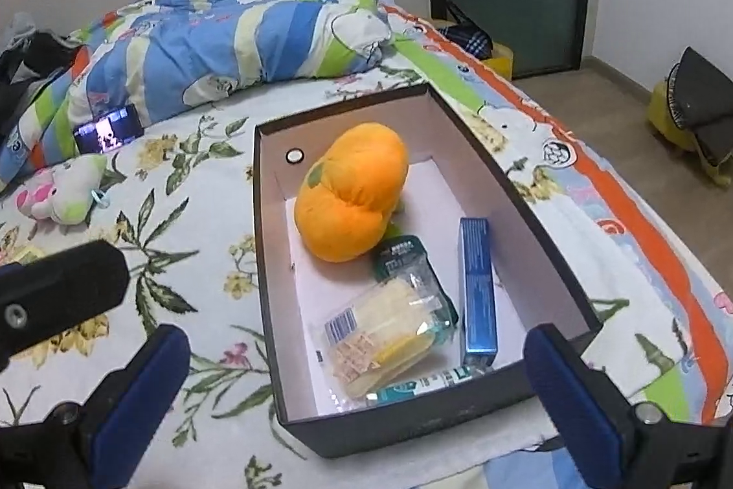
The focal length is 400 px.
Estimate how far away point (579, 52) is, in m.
1.71
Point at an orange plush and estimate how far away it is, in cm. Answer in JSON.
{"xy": [347, 198], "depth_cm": 34.6}
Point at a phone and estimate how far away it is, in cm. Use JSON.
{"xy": [116, 128], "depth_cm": 68.3}
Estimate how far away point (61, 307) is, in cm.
7.0
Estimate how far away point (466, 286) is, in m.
0.32
